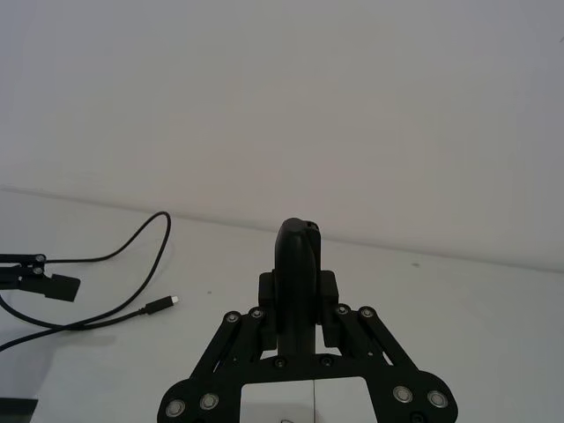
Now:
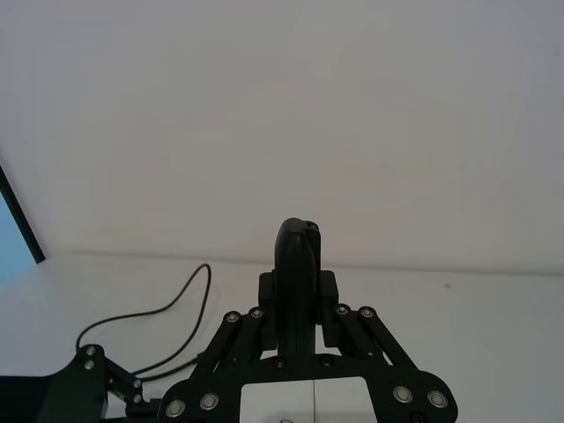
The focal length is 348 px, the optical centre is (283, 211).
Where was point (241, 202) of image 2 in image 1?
[210, 151]
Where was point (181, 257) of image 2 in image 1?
[134, 208]
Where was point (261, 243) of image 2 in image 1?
[226, 200]
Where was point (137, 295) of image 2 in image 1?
[78, 240]
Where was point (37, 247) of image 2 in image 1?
out of view
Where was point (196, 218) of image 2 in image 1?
[157, 165]
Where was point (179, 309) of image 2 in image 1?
[128, 258]
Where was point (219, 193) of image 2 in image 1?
[187, 138]
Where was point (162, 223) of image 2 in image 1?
[116, 166]
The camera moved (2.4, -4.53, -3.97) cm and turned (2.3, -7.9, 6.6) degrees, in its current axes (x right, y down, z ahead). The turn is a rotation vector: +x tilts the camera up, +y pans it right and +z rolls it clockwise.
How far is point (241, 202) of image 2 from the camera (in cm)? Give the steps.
In image 1: (210, 151)
Lens distortion: small
With the camera's turn undone = (210, 151) rotated by (-2.3, 7.9, -6.6) degrees = (254, 172)
Shift in y = 172 − 202 = -30 px
Pixels from centre = 172 − 211 = -39 px
Depth = (focal length × move down − pixels from centre × move ahead) / shift = (348 × (-4.53) − (-39) × (-3.97)) / (-30) = (-1576.44 − 154.83) / (-30) = -1731.27 / (-30) = 57.7 cm
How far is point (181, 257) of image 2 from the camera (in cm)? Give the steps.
In image 1: (134, 208)
Lens distortion: small
With the camera's turn undone = (134, 208) rotated by (-2.3, 7.9, -6.6) degrees = (189, 235)
Shift in y = 235 − 257 = -22 px
Pixels from centre = 235 − 211 = 24 px
Depth = (focal length × move down − pixels from centre × move ahead) / shift = (348 × (-4.53) − 24 × (-3.97)) / (-22) = (-1576.44 − (-95.28)) / (-22) = -1481.16 / (-22) = 67.3 cm
